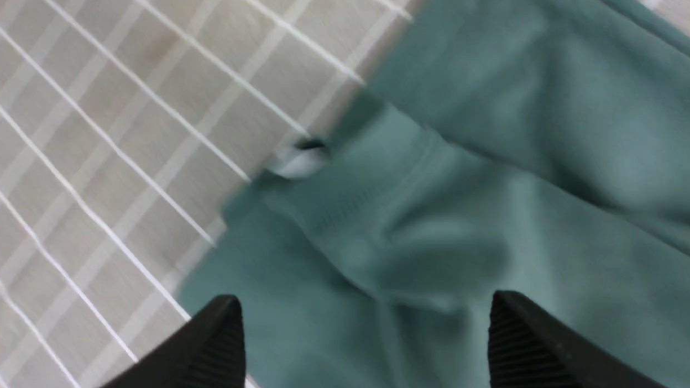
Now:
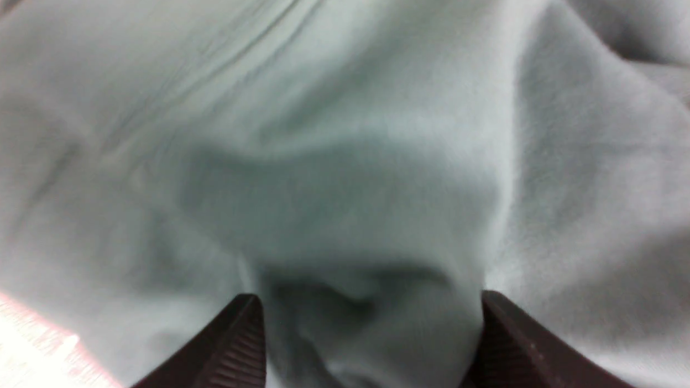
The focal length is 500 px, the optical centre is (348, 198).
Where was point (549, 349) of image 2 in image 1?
on the gripper
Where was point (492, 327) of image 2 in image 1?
on the gripper
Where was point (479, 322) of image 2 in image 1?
on the gripper
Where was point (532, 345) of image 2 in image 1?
on the gripper
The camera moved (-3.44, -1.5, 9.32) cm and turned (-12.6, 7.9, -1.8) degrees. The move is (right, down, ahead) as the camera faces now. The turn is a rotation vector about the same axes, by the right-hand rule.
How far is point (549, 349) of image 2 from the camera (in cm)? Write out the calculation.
Match in image 1: it moves with the camera, so can't triangulate
Depth by eye ~ 8.7 cm
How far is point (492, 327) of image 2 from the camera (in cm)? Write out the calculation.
Match in image 1: it moves with the camera, so can't triangulate
Depth by eye ~ 10.0 cm
